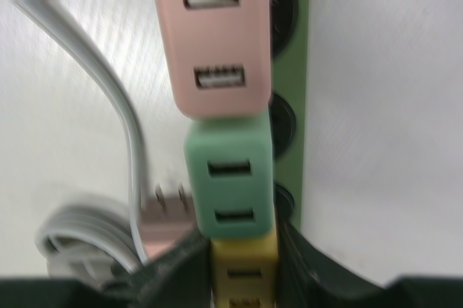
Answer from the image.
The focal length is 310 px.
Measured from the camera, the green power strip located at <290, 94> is thirteen centimetres away.
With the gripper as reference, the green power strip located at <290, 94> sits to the right.
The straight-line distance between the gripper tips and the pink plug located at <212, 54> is nine centimetres.
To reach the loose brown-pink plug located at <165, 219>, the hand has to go left.
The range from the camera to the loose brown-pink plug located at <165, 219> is seventeen centimetres.
